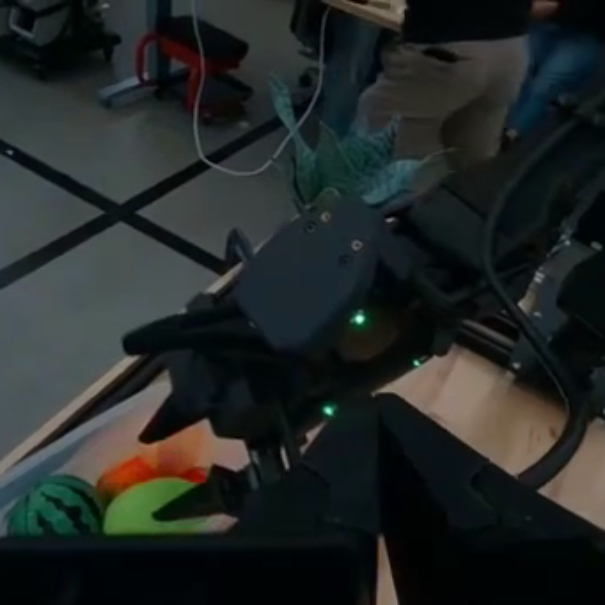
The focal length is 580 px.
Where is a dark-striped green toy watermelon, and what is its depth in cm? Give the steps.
Location: (57, 511)
Endpoints: (15, 505), (100, 505)
Span in pixels = 100 − 15 = 85 px
True span ≈ 5.3 cm
Depth = focal length × true span / span in pixels = 580 × 5.3 / 85 = 36.2 cm
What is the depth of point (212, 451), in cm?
45.8
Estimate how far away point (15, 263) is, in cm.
188.0
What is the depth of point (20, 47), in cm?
279.3
